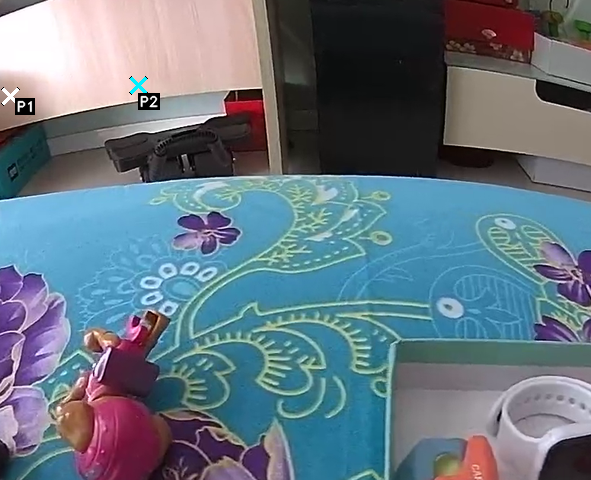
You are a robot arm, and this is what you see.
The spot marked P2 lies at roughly 52 in from the camera.
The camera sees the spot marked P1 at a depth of 51 in.
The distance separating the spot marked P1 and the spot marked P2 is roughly 18 in.
